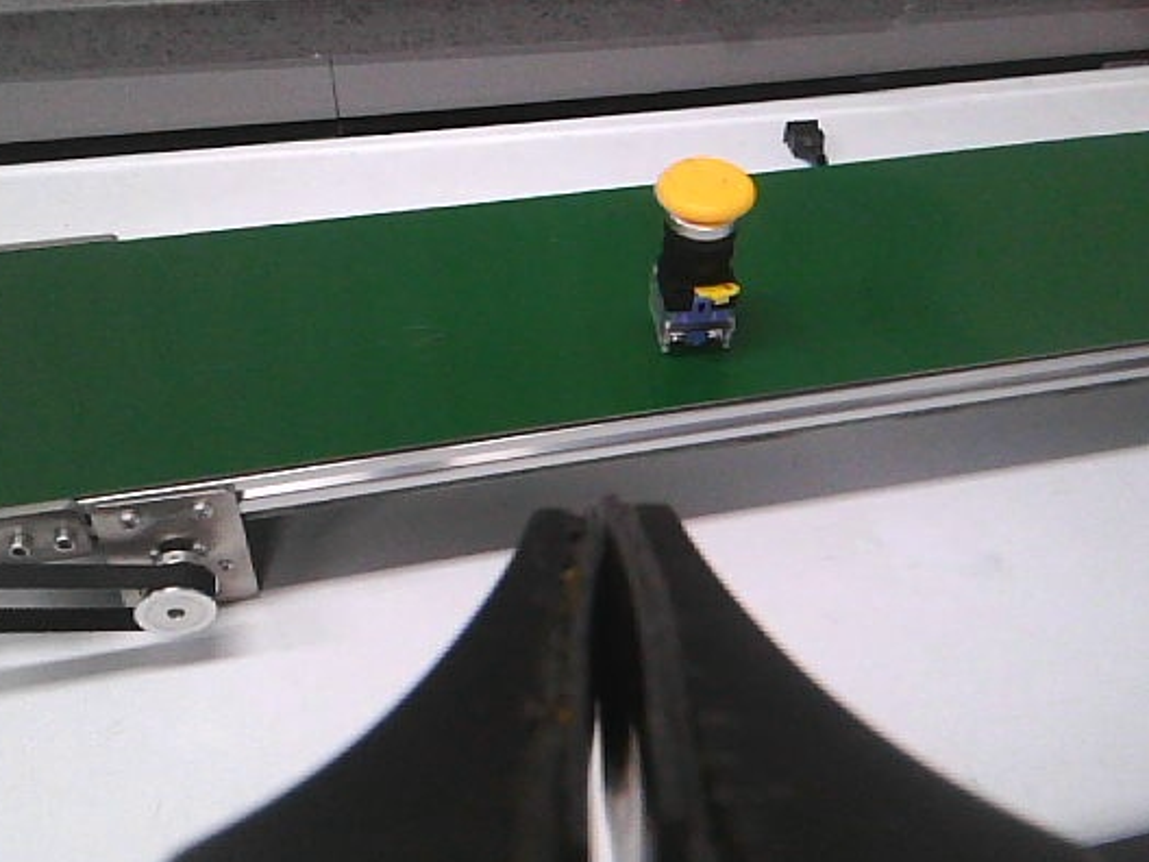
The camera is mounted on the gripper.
Input: the yellow button @ (703, 190) how wide
Give it in inches. Digits only.
Output: 1.5
Input: Could you estimate how far the yellow button @ (703, 190) is from the camera, in inches? Digits only.
Output: 16.2
